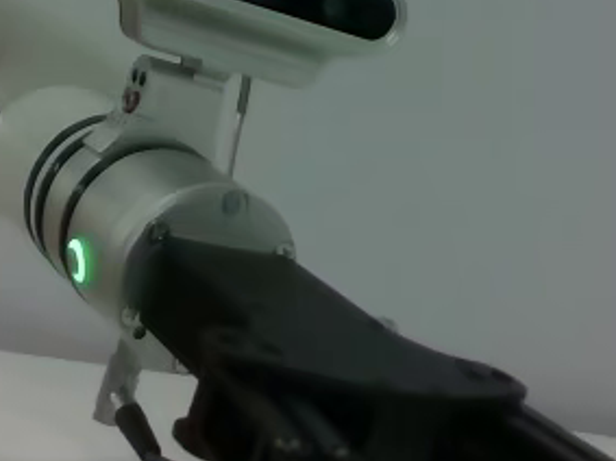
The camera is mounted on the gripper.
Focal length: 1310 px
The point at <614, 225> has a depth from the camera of 78 cm.
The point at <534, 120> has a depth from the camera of 75 cm.
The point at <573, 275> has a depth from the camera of 79 cm.
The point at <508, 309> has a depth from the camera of 79 cm.
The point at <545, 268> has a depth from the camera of 78 cm.
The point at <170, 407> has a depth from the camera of 73 cm.
